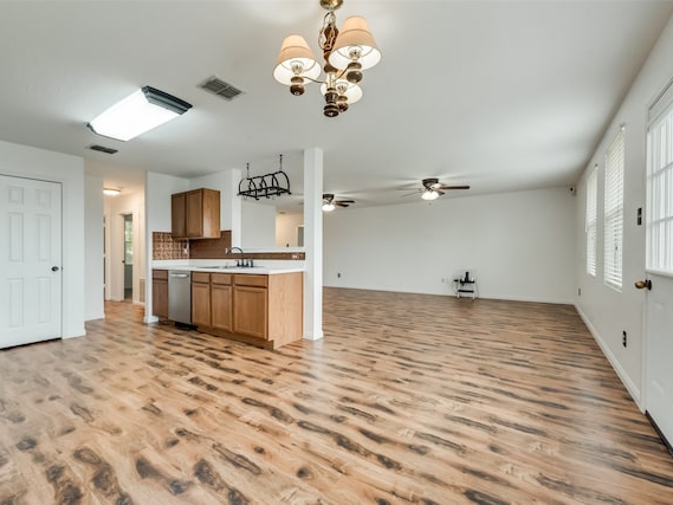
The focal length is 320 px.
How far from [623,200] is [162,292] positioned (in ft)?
18.7

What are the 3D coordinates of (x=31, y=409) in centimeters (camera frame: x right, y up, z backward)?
(-216, -111, -222)

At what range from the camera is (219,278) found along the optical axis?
4174 millimetres

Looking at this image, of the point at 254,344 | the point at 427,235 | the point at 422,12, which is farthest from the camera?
the point at 427,235

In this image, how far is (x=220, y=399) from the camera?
2404 mm

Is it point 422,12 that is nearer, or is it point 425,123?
point 422,12

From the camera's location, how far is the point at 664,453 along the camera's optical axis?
182 cm

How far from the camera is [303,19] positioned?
1.84m

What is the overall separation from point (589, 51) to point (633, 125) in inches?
34.3

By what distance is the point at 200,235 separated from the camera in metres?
5.00

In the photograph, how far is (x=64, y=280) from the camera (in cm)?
420

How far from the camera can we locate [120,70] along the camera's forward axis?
2.31 metres

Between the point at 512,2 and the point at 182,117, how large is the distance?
2840mm

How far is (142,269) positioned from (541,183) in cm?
849

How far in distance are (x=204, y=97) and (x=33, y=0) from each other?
1.18 m

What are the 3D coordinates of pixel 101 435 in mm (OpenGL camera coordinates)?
(-1427, -1111, -1915)

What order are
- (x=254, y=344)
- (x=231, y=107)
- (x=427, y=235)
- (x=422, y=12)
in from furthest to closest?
(x=427, y=235)
(x=254, y=344)
(x=231, y=107)
(x=422, y=12)

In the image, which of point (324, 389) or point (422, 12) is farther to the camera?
point (324, 389)

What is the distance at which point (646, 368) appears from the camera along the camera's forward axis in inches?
87.8

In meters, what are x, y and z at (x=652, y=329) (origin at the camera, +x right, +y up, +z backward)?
(2.04, -0.50, -2.14)

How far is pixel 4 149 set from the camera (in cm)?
375

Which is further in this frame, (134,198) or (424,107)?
(134,198)

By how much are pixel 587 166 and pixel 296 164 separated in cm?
456
